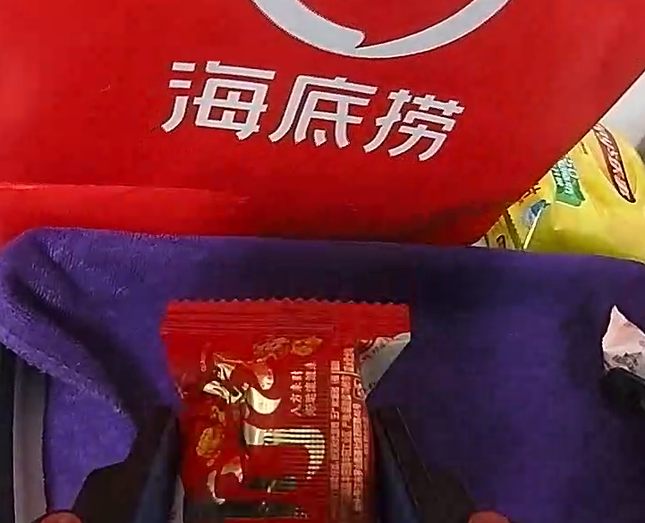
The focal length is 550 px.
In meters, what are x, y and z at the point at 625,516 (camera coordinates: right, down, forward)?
(0.153, 0.123, 0.222)

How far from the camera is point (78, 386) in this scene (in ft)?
0.49

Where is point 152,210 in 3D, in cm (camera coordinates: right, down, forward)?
(-5.8, -1.8, 18.2)

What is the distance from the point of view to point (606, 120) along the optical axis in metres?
0.41

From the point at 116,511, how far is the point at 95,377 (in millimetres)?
87

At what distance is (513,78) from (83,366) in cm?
16.3

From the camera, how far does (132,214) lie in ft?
0.59

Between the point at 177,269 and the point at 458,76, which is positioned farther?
the point at 177,269

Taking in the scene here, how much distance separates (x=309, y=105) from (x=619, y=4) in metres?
0.11

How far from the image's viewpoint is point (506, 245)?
0.28 meters

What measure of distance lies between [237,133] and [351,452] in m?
0.10

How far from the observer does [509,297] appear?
250mm

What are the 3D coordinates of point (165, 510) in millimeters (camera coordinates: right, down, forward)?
(-28, 45, 90)

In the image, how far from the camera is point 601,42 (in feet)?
0.51

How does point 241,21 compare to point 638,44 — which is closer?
point 241,21

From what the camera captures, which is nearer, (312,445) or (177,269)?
(312,445)

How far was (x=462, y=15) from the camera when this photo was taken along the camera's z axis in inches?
5.57

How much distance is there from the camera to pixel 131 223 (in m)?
0.18

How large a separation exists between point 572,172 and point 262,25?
0.22 meters

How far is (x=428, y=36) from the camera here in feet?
0.48

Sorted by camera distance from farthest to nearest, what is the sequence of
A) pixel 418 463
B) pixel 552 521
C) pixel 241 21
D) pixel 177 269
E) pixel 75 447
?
pixel 552 521 > pixel 177 269 > pixel 75 447 > pixel 241 21 > pixel 418 463

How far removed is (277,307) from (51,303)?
85mm

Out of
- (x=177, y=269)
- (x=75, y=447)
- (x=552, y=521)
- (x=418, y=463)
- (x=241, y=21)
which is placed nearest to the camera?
(x=418, y=463)
